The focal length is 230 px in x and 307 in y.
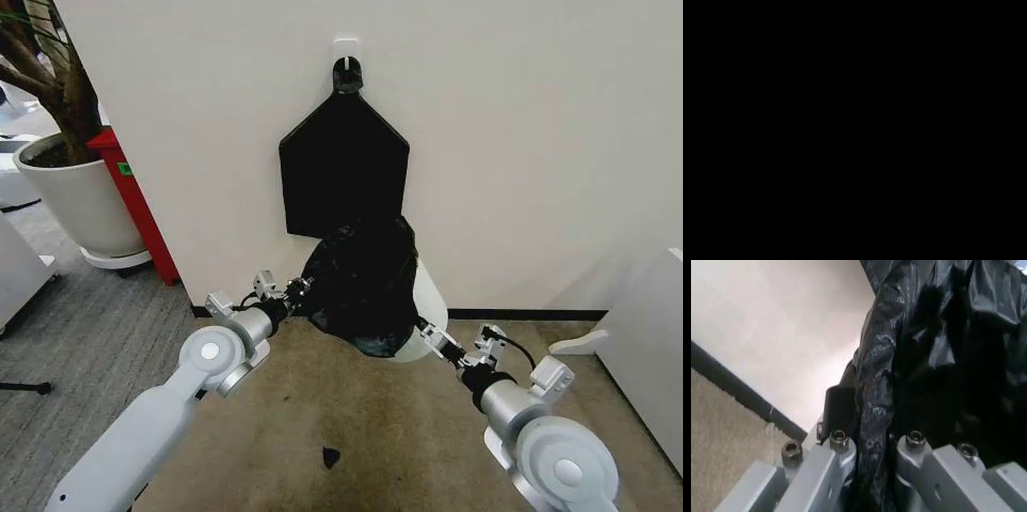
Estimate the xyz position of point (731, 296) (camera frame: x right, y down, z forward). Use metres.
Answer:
(-0.212, -0.110, 0.363)

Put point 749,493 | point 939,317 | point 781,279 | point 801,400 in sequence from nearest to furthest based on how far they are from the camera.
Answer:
point 749,493 < point 939,317 < point 781,279 < point 801,400

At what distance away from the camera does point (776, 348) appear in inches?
18.00

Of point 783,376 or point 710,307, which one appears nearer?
point 710,307

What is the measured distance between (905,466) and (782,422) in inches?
25.01

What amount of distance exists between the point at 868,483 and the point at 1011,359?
0.12 m

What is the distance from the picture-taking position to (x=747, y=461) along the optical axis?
56.6cm

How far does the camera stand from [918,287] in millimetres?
130

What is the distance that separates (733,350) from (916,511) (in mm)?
466

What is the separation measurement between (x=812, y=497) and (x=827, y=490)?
1.1 centimetres

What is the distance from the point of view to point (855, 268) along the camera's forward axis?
34.2 centimetres

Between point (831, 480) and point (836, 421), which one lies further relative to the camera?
point (836, 421)

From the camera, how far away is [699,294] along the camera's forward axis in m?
0.35

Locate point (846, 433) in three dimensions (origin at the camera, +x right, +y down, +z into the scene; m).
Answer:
(-0.006, 0.015, 0.098)

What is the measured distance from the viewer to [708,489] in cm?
46.3

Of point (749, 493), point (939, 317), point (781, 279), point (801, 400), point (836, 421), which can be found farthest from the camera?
point (801, 400)

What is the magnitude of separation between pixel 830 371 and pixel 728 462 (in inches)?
11.39

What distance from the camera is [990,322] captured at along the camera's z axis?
0.495 ft

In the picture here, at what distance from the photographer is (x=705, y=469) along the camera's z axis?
1.520ft

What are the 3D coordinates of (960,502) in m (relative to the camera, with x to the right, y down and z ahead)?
(0.029, 0.025, 0.068)

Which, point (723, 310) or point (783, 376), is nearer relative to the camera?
point (723, 310)

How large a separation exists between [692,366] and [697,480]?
0.592ft

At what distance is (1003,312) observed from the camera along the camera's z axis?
0.15m
